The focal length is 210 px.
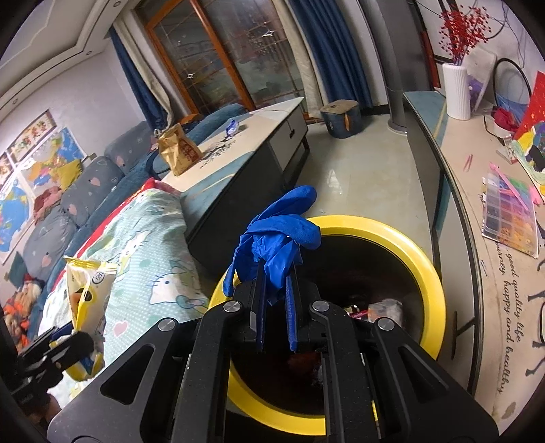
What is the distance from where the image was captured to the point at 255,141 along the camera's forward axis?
0.93 m

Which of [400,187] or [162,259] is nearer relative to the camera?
[162,259]

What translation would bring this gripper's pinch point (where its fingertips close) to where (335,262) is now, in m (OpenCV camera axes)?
(0.095, 0.032, 0.175)

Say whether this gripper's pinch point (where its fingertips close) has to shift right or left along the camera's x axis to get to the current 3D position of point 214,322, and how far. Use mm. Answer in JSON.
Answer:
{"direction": "left", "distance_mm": 22}

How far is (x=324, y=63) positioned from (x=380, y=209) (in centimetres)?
133.2

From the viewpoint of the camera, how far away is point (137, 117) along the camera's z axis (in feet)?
8.73

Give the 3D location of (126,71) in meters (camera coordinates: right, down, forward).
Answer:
(-1.957, -1.959, 1.780)

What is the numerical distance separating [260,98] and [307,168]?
53.83 inches

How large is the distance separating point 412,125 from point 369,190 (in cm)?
41.7

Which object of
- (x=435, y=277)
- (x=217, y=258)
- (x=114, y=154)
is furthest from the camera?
(x=114, y=154)

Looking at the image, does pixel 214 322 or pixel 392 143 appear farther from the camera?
pixel 392 143

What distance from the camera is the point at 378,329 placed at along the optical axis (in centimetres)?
6.2

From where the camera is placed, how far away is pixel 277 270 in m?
0.10

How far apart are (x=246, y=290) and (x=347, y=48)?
1.87m

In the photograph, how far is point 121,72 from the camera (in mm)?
2062

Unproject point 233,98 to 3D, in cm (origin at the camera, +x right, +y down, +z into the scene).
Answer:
(-47.5, -144.6, 224.6)

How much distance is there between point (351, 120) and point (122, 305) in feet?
5.45

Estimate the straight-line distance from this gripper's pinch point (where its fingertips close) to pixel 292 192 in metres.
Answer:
0.05

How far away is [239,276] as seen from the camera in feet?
0.39

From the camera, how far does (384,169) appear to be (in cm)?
106.6

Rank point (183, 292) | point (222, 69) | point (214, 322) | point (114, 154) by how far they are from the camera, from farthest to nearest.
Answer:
point (114, 154) → point (222, 69) → point (183, 292) → point (214, 322)

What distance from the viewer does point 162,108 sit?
2.16 m

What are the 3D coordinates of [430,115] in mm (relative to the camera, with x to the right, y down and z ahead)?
(558, -358, 519)

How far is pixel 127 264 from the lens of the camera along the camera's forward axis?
1.022ft

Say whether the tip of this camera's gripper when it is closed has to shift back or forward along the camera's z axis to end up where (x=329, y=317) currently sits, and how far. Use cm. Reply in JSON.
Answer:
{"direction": "back", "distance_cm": 5.8}

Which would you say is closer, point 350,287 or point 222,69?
point 350,287

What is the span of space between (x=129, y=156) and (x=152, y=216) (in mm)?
2730
